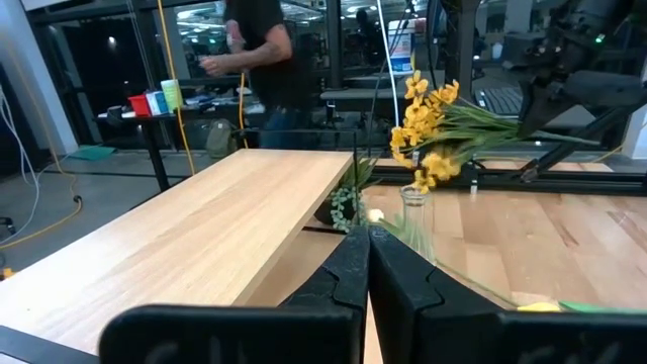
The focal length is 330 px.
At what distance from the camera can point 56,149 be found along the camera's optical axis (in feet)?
11.683

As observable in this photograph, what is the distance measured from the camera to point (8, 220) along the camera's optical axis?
2540 millimetres

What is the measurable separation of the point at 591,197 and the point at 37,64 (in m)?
4.627

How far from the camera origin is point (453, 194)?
658 millimetres

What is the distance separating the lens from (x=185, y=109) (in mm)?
2143

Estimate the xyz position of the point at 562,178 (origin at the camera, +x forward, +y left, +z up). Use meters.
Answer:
(0.648, -0.473, 0.014)

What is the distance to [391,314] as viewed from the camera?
73 mm

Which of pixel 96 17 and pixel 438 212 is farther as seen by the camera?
pixel 96 17

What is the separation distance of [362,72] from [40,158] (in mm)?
3902

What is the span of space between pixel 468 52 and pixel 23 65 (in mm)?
4349

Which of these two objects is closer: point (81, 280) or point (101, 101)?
point (81, 280)

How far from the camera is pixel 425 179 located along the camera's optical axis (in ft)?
1.254

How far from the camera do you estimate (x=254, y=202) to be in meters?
0.353

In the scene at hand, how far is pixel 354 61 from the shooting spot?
1.116m

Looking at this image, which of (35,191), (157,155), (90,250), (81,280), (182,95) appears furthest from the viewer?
(35,191)

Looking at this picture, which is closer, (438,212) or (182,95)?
(438,212)

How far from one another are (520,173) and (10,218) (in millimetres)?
3534

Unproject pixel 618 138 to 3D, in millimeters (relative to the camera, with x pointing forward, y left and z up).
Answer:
(2651, -2391, 387)

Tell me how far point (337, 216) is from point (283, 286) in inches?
6.06

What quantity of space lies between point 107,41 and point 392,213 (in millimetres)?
4006

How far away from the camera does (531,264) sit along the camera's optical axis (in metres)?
0.447

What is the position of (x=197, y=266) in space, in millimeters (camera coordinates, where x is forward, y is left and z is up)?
(253, 100, -63)

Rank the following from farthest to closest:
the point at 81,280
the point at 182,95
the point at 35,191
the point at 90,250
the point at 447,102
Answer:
the point at 35,191 → the point at 182,95 → the point at 447,102 → the point at 90,250 → the point at 81,280
